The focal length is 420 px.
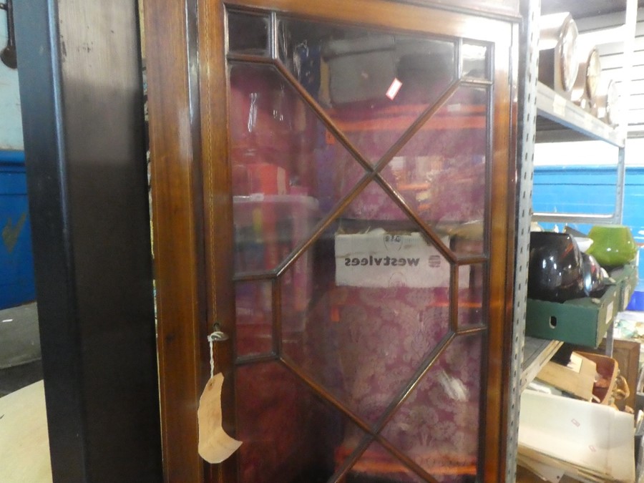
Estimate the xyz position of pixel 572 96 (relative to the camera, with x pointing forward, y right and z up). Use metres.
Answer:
(0.94, 0.56, 0.32)

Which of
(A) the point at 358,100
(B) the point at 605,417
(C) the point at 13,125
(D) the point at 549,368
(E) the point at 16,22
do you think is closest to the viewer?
(E) the point at 16,22

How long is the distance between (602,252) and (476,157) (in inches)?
37.5

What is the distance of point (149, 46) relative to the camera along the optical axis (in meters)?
0.40

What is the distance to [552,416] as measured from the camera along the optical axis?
3.47ft

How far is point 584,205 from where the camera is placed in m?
2.40

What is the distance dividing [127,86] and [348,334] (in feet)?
1.33

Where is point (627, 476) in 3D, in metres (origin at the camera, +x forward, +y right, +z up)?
(0.85, 0.63, -0.48)

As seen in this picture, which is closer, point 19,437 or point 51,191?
point 51,191

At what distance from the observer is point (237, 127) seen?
1.51 feet

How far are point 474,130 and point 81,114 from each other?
46cm

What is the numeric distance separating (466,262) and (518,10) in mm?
339

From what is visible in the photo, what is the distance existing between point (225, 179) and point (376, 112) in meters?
0.22

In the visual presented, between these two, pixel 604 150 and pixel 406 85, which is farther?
pixel 604 150

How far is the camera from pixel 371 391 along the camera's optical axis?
58cm

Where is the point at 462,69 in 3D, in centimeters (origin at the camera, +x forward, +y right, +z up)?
(53, 18, 22)

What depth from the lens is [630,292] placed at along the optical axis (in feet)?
3.94

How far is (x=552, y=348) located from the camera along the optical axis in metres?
0.85

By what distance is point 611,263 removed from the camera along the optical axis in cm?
125

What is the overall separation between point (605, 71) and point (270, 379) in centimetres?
298

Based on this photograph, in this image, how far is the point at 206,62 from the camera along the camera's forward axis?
41 centimetres

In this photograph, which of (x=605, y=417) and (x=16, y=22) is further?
(x=605, y=417)

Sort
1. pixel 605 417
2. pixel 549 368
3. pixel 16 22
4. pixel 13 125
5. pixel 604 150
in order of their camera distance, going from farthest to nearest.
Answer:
pixel 604 150
pixel 549 368
pixel 605 417
pixel 13 125
pixel 16 22
